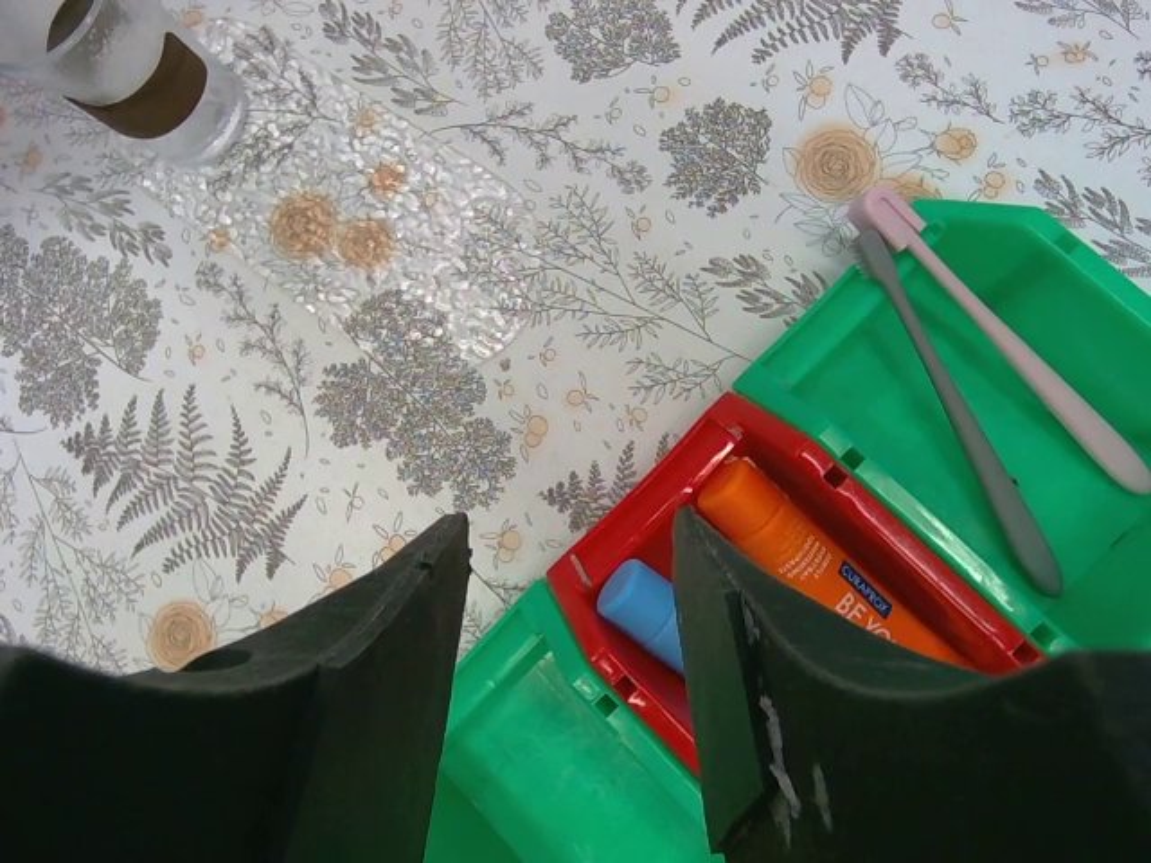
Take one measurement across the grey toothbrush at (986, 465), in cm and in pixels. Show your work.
True size: about 18.0 cm
Opposite edges: (861, 233), (1056, 595)
Size in pixels = sqrt((1056 - 861)^2 + (595 - 233)^2) = 411 px
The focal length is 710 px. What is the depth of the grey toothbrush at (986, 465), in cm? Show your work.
Depth = focal length * true size / size in pixels = 710 * 18.0 / 411 = 31.1 cm
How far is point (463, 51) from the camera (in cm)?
39.3
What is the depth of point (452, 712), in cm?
31.6
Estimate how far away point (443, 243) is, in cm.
38.2
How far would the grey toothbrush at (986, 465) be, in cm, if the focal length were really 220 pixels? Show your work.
Depth = focal length * true size / size in pixels = 220 * 18.0 / 411 = 9.6 cm
